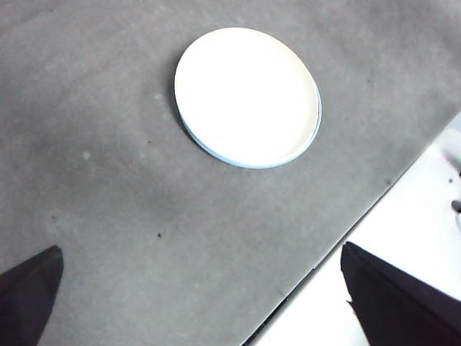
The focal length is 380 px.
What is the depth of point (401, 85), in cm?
58.6
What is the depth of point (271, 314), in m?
0.444
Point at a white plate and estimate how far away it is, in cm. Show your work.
Pixel: (248, 97)
Endpoints: (204, 35), (288, 161)
Size in pixels = √((288 - 204)² + (161 - 35)²) = 151 px
Physical size ≈ 20.8 cm
Distance from the camera = focal length · physical size / size in pixels = 380 · 20.8 / 151 = 52.3 cm
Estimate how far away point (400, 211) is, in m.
0.512
